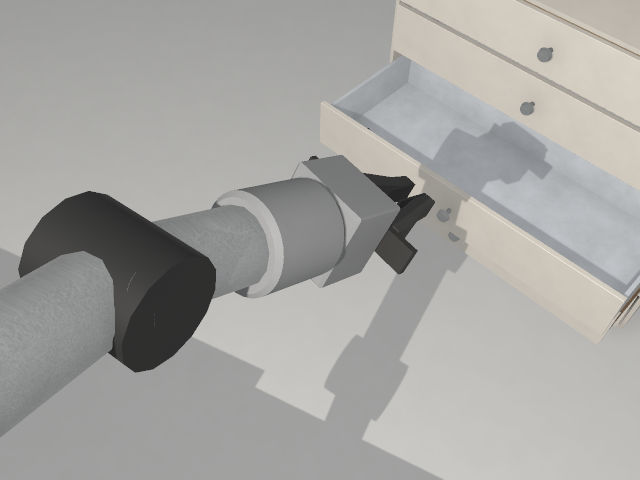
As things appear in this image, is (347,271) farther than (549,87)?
No

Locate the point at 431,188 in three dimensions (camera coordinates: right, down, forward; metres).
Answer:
(0.227, -0.105, 1.365)

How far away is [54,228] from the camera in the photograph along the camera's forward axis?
27.3 cm

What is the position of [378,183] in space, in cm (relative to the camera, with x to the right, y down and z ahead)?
(3.8, -3.7, 44.1)

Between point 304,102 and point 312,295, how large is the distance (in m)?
0.702

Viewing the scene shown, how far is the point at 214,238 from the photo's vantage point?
1.003 ft

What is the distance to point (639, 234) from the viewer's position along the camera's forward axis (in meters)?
1.403

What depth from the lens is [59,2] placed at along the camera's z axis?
2.370m

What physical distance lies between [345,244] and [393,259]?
0.045m

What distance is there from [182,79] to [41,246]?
6.376ft

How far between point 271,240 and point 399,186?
15.4 cm

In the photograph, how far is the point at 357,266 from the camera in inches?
15.91

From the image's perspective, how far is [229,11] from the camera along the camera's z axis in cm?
234.5

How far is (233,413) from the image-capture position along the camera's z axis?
1.445m

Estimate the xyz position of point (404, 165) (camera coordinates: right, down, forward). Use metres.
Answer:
(0.174, -0.154, 1.386)

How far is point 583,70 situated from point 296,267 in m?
1.078

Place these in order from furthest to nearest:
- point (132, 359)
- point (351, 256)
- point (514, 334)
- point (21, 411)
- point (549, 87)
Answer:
1. point (514, 334)
2. point (549, 87)
3. point (351, 256)
4. point (132, 359)
5. point (21, 411)

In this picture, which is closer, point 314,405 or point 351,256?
point 351,256

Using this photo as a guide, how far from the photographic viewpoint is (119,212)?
0.930ft

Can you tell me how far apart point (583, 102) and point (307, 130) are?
0.888 m

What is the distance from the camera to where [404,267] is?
1.309 ft

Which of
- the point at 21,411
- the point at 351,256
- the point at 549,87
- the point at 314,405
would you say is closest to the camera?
the point at 21,411
